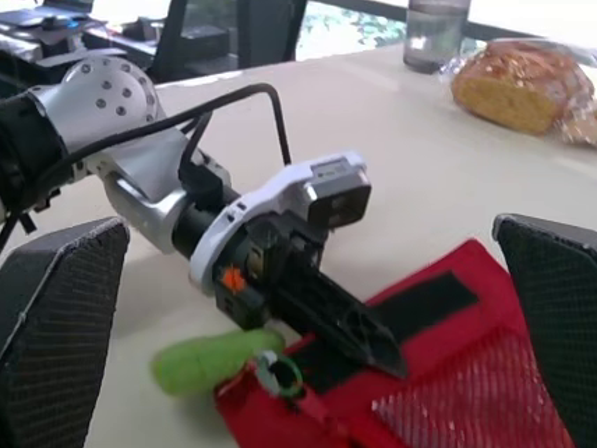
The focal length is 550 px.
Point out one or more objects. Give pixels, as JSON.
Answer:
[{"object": "zipper ring", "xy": [278, 377]}]

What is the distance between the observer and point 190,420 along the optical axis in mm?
268

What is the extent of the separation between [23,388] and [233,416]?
21.4cm

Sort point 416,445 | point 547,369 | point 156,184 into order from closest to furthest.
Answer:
point 547,369 → point 416,445 → point 156,184

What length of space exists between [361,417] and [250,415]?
5.2 centimetres

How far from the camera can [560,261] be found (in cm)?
8.5

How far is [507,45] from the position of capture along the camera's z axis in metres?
0.613

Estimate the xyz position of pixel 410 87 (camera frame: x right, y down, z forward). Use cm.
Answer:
(14.6, -17.9, 71.4)

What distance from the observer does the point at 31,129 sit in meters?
0.274

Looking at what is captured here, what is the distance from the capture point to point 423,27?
73.7cm

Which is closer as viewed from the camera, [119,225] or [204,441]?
[119,225]

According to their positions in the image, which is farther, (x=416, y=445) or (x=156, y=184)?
(x=156, y=184)

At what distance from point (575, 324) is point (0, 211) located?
0.907ft

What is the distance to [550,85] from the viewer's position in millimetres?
563

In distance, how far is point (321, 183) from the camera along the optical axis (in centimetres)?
30.3

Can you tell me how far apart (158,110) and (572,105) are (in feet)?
1.445

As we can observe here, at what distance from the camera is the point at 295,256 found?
27.4 centimetres

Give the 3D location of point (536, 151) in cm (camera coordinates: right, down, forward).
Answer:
(23.6, -7.3, 55.5)
